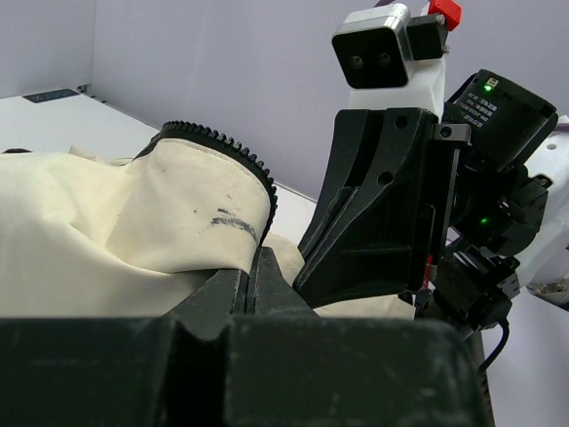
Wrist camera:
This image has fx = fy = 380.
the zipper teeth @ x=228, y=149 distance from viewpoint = 14.5 cm.
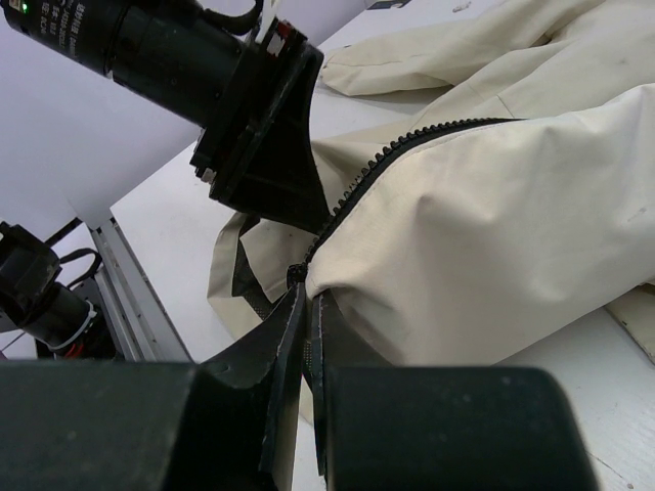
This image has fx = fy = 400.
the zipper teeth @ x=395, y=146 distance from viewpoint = 14.2 cm.
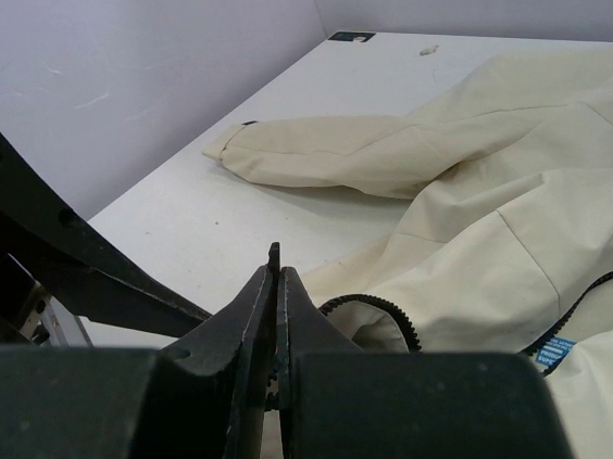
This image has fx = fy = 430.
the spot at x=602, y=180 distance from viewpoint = 25.1 cm.
